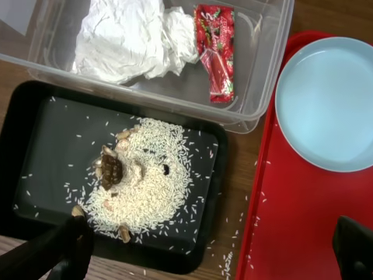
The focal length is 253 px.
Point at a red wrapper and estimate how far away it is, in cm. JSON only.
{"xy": [217, 50], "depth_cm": 33.8}
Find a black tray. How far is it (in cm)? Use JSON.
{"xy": [34, 132], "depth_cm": 33.5}
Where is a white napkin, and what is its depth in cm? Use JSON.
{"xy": [131, 43], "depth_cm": 32.8}
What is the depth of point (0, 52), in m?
0.297
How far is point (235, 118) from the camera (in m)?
0.324
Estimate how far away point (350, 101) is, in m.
0.358
